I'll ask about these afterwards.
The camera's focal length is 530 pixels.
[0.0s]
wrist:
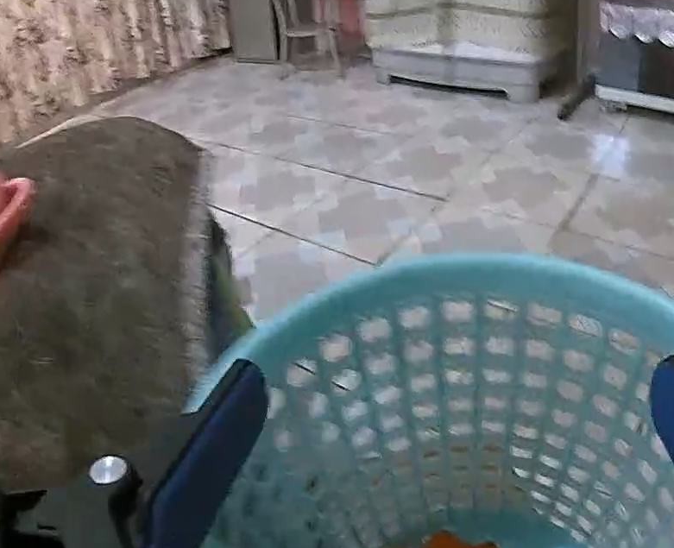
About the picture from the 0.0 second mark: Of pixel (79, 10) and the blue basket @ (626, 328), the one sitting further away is pixel (79, 10).
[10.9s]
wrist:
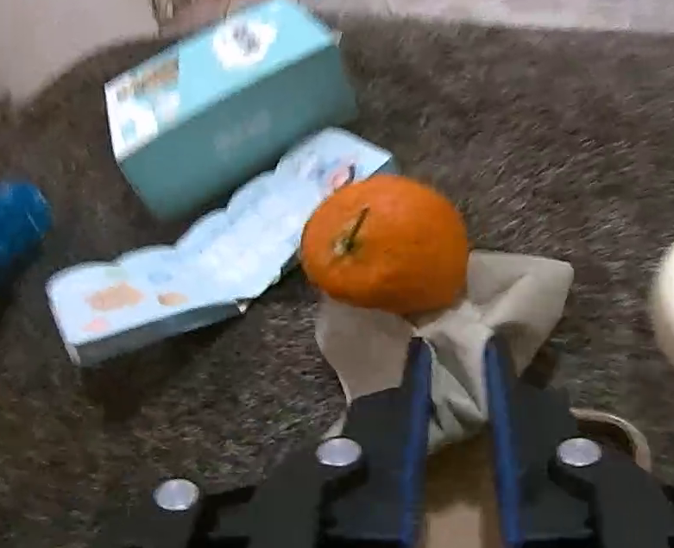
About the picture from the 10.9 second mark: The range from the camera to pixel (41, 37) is 1.46m.
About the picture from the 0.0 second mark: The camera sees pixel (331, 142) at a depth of 1.70m.
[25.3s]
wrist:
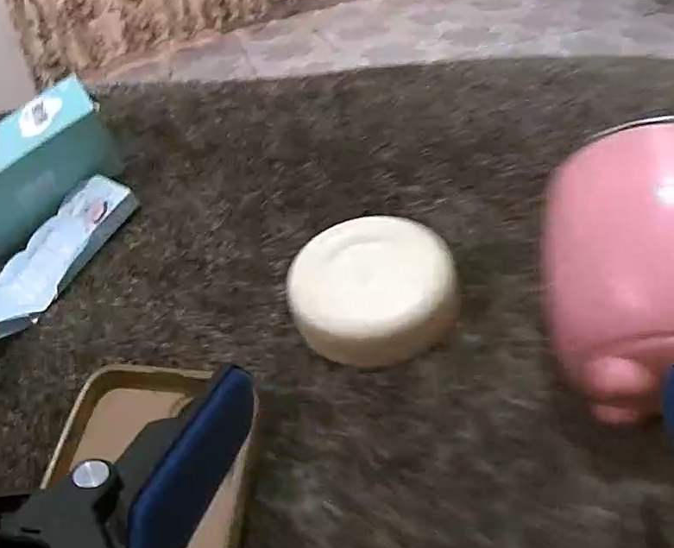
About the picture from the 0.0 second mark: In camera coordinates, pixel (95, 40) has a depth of 2.38m.
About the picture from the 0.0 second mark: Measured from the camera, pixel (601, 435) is 0.28m away.
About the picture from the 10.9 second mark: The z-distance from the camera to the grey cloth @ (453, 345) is 0.12m.
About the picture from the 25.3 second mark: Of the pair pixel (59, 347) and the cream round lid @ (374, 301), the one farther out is pixel (59, 347).
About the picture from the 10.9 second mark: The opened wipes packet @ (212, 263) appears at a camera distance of 0.21m.
